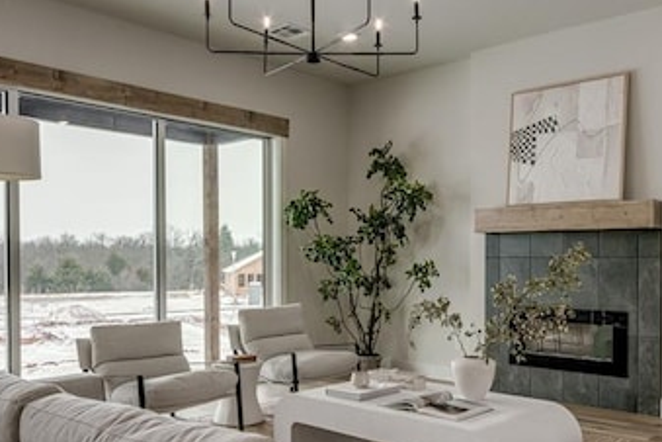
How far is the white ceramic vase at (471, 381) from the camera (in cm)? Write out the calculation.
Endpoints: (474, 357), (474, 401)
Physical size ≈ 23.0 cm
Apparent size = 401 - 357 = 44 px
Focal length ≈ 660 px
Depth = focal length * physical size / apparent size = 660 * 23.0 / 44 = 345.0 cm
